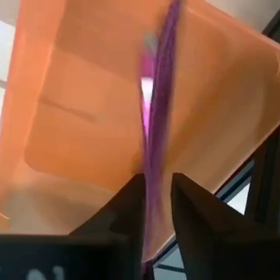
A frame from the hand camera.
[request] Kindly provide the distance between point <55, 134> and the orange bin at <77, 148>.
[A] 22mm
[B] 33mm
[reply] [A]
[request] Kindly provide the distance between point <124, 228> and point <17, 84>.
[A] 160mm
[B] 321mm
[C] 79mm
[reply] [A]
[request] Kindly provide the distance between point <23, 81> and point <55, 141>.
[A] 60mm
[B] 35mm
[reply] [A]
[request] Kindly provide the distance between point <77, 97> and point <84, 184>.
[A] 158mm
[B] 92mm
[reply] [B]
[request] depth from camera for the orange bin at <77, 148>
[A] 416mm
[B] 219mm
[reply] [B]
